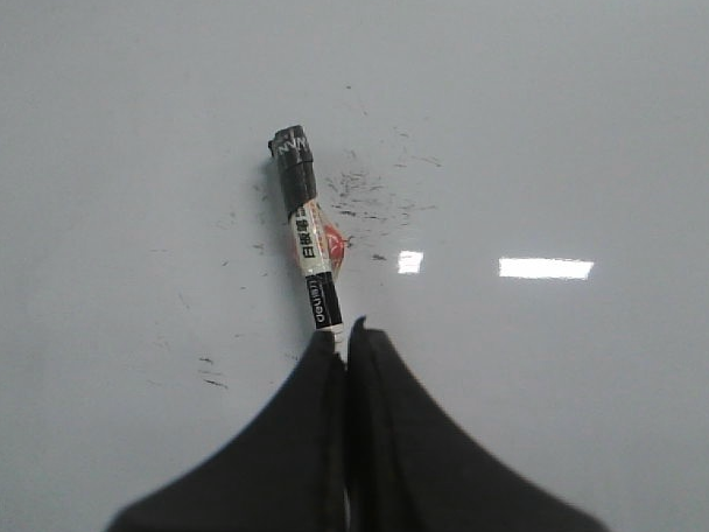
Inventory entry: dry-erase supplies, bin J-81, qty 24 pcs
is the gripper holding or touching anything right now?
The dark fingertips are right at the lower end of the marker, but it's not clear whether they're actually gripping it.
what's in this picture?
A black and white marker with a red round thing behind it on a smudged whitish surface, with dark gripper fingers coming in from the bottom.
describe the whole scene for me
A pale, glossy surface fills the view, with scattered dark marks and two bright light reflections on the right. A black and white printed marker sits left of centre over a small red round object. Dark gripper fingers reach up from the bottom edge toward the marker's lower end.
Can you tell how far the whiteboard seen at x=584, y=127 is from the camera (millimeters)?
328
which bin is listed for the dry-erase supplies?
The dry-erase supplies are listed in bin J-81.
